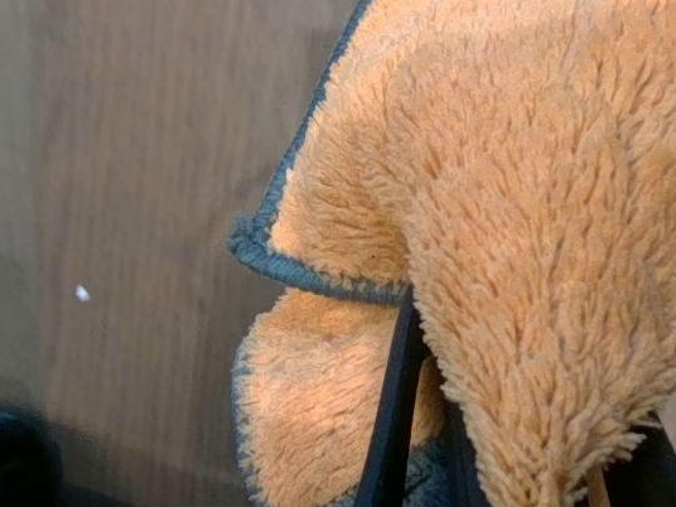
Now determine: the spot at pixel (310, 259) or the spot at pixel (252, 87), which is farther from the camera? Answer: Between the spot at pixel (310, 259) and the spot at pixel (252, 87), the one lying at greater depth is the spot at pixel (252, 87).
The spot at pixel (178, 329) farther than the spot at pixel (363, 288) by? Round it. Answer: Taking the spot at pixel (363, 288) as the reference, the spot at pixel (178, 329) is farther away by 37 cm.
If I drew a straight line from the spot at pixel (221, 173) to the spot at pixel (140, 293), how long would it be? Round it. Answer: The actual distance between the spot at pixel (221, 173) and the spot at pixel (140, 293) is close to 10 cm.
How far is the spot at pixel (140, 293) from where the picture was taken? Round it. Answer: The picture puts the spot at pixel (140, 293) at a depth of 50 cm.
